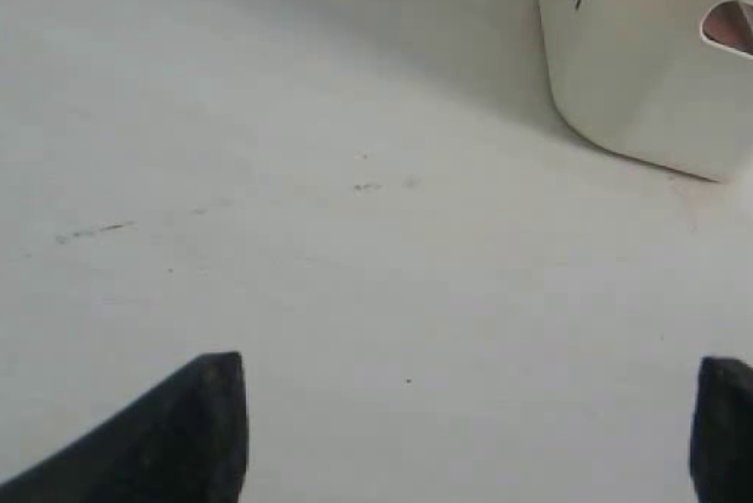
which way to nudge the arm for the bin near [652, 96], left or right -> right
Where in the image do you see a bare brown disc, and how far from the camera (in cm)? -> I don't see any bare brown disc in this image.
